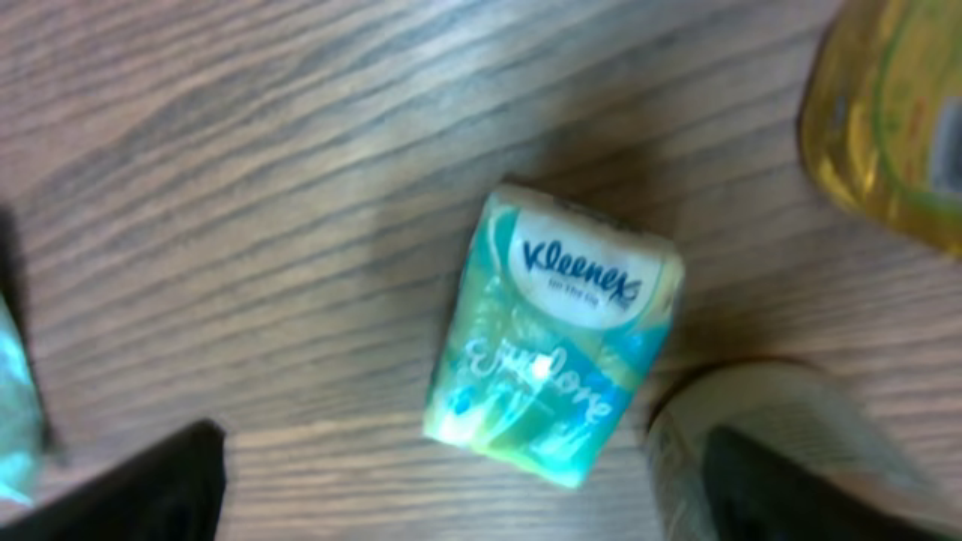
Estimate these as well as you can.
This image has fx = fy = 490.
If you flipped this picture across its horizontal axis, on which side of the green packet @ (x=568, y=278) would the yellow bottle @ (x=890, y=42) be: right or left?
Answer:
Right
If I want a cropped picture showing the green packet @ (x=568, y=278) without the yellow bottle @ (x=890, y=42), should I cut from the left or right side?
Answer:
Right
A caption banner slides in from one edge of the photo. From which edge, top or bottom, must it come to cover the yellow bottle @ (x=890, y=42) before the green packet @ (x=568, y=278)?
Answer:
Top
